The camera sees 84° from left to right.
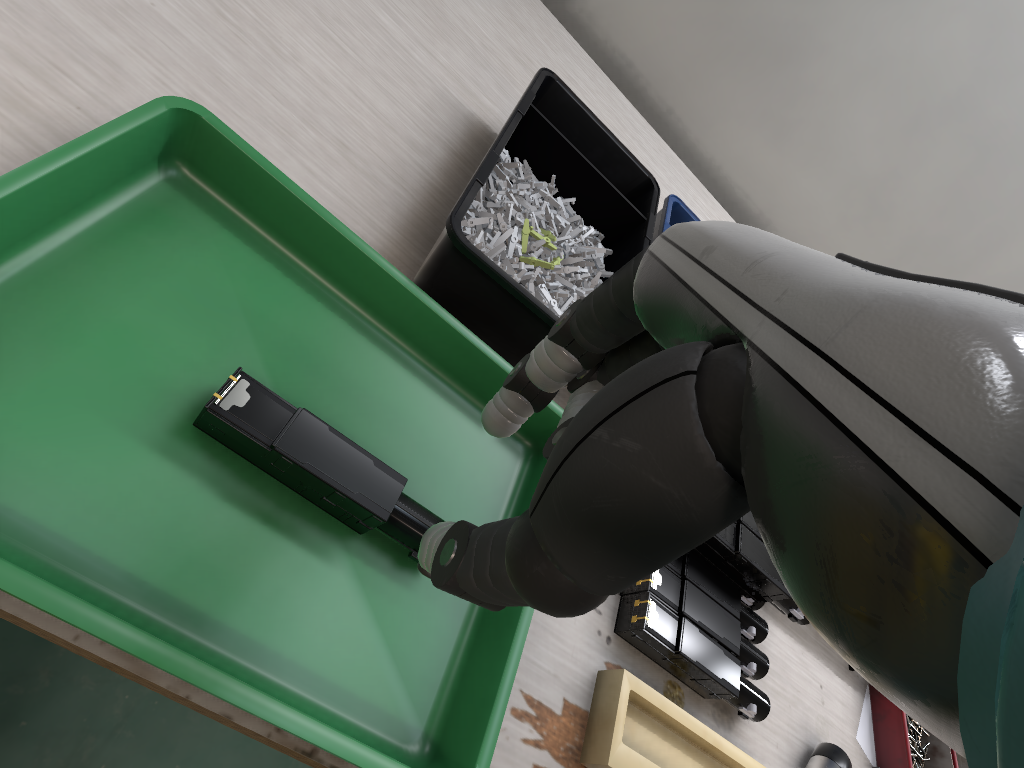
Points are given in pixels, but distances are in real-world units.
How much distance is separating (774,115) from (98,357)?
747mm

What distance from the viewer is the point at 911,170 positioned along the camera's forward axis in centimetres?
69.4

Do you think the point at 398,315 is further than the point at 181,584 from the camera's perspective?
Yes

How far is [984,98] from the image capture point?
624 millimetres

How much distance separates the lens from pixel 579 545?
0.313ft

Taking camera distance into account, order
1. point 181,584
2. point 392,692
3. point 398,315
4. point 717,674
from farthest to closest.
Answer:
point 717,674 → point 398,315 → point 392,692 → point 181,584

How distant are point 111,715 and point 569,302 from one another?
82.1cm

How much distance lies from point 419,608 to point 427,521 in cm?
4.3

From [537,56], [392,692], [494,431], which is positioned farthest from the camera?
[537,56]

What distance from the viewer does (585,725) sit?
300mm

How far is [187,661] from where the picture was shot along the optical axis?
177 mm

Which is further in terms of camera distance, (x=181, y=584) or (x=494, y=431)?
(x=181, y=584)

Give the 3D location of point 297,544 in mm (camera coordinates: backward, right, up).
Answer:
(-243, -92, -69)

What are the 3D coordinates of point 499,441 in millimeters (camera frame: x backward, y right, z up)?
(-338, -7, -34)

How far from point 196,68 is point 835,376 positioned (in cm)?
36.9

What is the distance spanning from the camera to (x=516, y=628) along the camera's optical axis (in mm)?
257

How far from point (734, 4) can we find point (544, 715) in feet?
2.37

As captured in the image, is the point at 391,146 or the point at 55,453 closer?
the point at 55,453

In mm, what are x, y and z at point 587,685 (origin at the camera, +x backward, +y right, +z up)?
(-311, 41, -165)

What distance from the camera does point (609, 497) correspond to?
89 millimetres

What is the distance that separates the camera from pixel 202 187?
282mm

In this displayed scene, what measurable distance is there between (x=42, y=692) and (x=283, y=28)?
825 mm

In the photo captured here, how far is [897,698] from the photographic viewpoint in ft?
0.20
